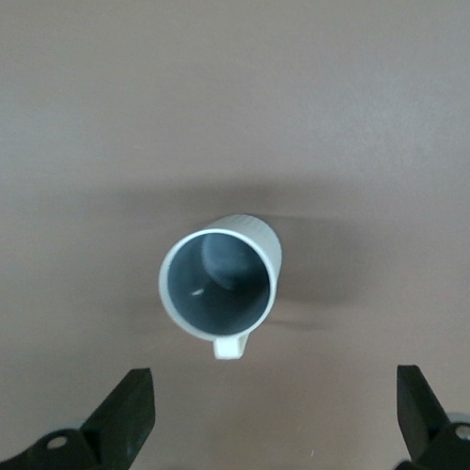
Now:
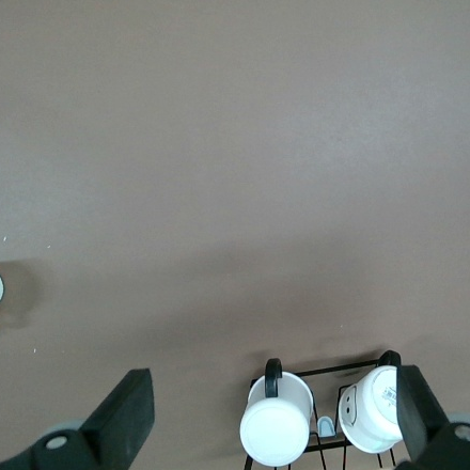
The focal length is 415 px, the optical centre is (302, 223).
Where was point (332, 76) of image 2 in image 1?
[363, 65]
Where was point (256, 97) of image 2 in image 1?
[230, 79]
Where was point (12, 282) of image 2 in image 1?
out of view
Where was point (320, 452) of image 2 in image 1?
out of view
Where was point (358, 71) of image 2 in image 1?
[407, 63]
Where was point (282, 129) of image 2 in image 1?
[264, 140]
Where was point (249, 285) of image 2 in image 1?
[176, 371]
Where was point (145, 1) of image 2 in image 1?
out of view
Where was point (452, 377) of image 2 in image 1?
out of view
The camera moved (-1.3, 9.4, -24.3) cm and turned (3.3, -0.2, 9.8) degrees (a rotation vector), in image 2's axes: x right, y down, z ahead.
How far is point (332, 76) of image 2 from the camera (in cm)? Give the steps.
Match in image 1: (363, 65)
Lens distortion: small
Without the rotation = (363, 65) rotated by (-3.3, 0.2, -9.8) degrees = (338, 84)
Disparity in y = 84 - 76 = 8 px, too small to triangulate
Estimated depth ≈ 60.6 cm
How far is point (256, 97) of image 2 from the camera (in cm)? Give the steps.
Match in image 1: (230, 79)
Lens distortion: small
Without the rotation = (230, 79) rotated by (-3.3, 0.2, -9.8) degrees = (212, 119)
Disparity in x = 212 - 256 = -44 px
Pixels from centre = 212 - 302 = -90 px
Depth = (focal length × move right - pixels from centre × move ahead) / disparity = (415 × (-1.3) - (-90) × (-24.3)) / (-44) = (-539.5 - 2187) / (-44) = -2726.5 / (-44) = 62.0 cm
